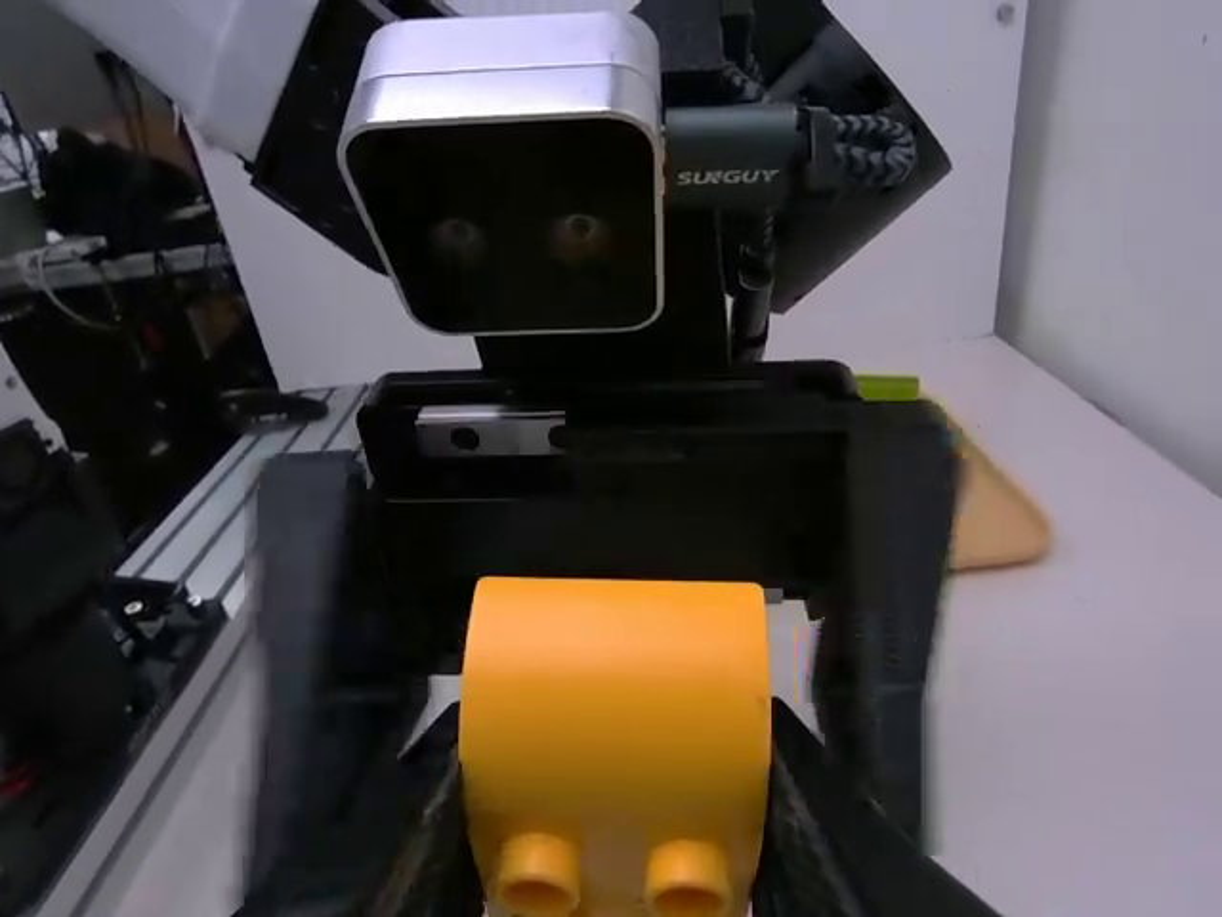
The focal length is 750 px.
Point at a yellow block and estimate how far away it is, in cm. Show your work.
Location: (617, 726)
Opposite edges: (461, 747), (768, 747)
Span in the image = 768 - 461 = 307 px
Physical span ~ 3.1 cm
Depth = focal length * physical span / span in the image = 750 * 3.1 / 307 = 7.6 cm
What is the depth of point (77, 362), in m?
1.573
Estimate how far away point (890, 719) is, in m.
0.102
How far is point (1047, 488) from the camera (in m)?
0.550
